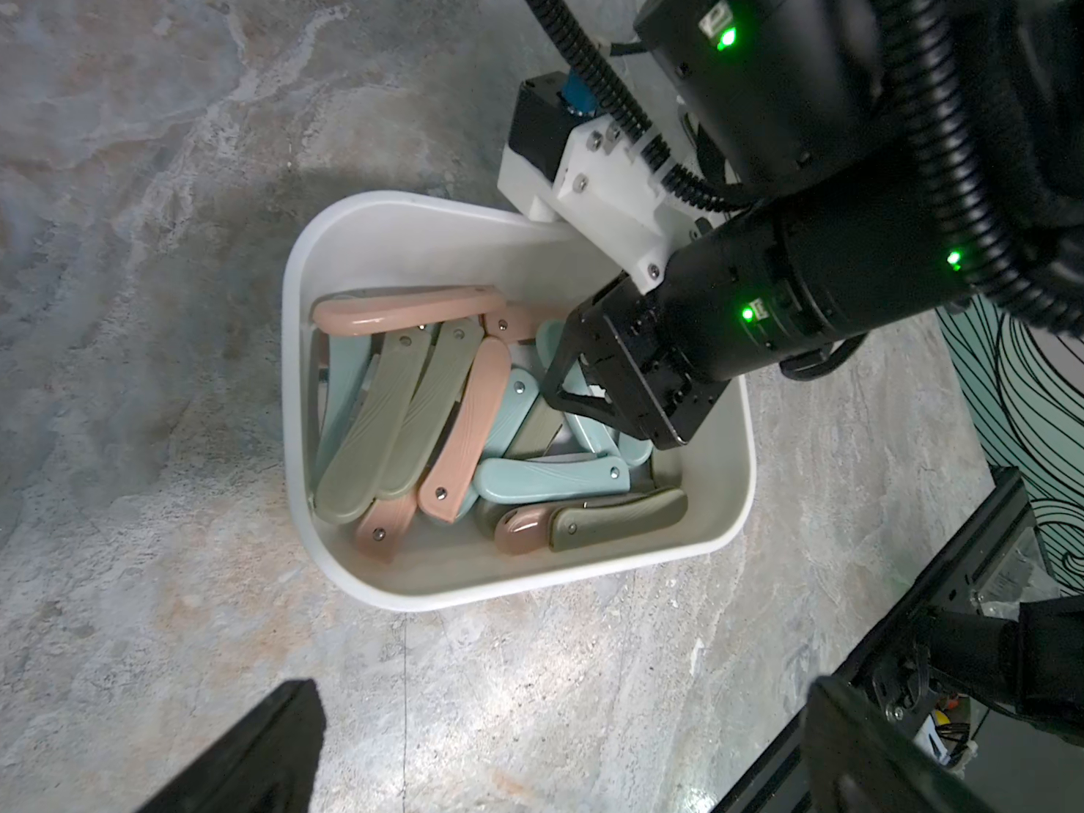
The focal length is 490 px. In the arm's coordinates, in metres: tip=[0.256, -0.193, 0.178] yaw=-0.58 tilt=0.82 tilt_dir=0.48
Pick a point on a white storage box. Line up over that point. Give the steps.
White storage box: pixel (289, 398)
Where the gripper would land: (393, 604)
Offset right in the image ≈ -0.053 m
Offset up in the image ≈ 0.075 m
Image right, in the arm's axes = (cos(yaw), sin(yaw)) = (cos(-0.58), sin(-0.58)) = (0.836, -0.548)
Image up, in the arm's axes = (-sin(yaw), cos(yaw)) = (0.548, 0.836)
Move = offset right · image right + offset up · image up = -0.053 · (0.836, -0.548) + 0.075 · (0.548, 0.836) = (-0.003, 0.092) m
Target = tip + move = (0.256, -0.193) + (-0.003, 0.092) = (0.253, -0.101) m
Length of the move = √((-0.003)² + 0.092²) = 0.092 m
Already lined up (within 0.02 m)? 0.092 ≥ 0.02, so no
